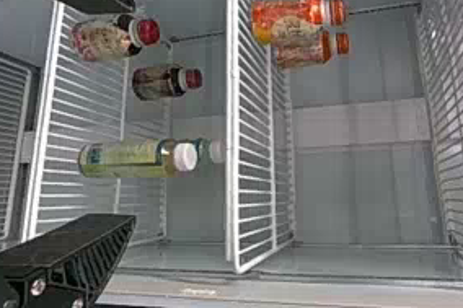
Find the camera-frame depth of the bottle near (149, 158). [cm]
50.4 cm
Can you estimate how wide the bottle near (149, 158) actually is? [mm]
51 mm
